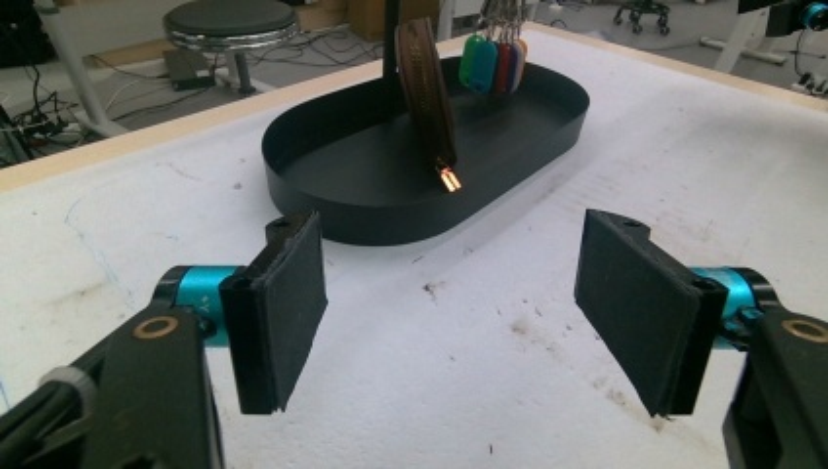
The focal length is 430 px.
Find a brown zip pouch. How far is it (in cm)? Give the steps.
Location: (418, 57)
Edges: (409, 111), (447, 101)
Apparent span = sqrt((447 - 409)**2 + (111 - 101)**2) = 39 px
True span ~ 2.6 cm
Distance = focal length * true span / apparent span = 430 * 2.6 / 39 = 28.7 cm
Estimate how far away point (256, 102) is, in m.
0.398
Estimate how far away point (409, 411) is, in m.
0.178
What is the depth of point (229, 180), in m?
0.297
